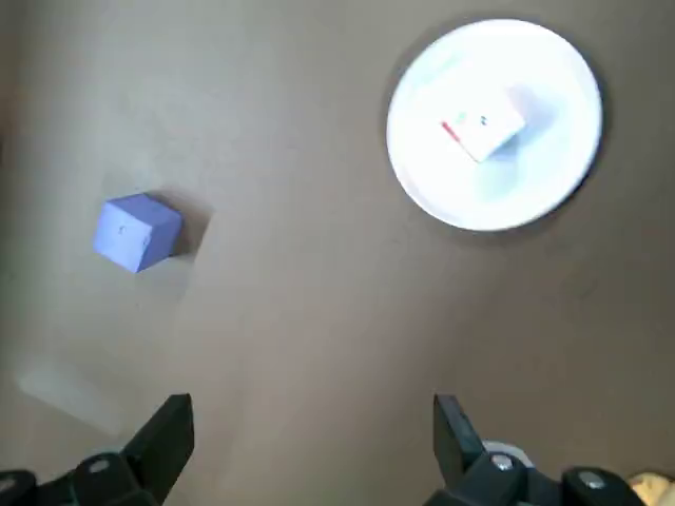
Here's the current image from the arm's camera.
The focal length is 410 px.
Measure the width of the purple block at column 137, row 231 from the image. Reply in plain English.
Edge to edge, the purple block at column 137, row 231 spans 83 millimeters.
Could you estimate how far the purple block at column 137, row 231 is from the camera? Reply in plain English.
The purple block at column 137, row 231 appears at a camera distance of 427 millimeters.
